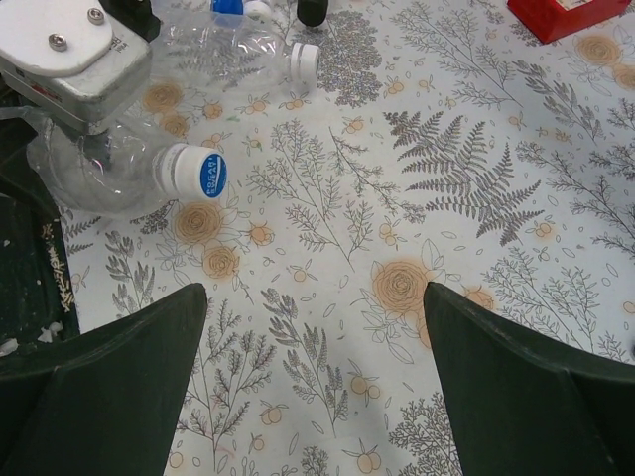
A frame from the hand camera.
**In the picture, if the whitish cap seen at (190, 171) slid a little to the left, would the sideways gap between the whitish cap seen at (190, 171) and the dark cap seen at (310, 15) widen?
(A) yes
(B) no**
(A) yes

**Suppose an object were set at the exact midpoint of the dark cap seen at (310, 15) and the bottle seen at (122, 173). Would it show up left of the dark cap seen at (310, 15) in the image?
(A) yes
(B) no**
(A) yes

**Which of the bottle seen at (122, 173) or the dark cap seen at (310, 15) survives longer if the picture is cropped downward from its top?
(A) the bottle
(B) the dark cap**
(A) the bottle

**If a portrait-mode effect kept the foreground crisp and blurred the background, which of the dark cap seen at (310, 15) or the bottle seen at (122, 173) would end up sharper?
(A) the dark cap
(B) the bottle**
(B) the bottle

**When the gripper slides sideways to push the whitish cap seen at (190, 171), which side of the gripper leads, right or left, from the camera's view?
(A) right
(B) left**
(B) left

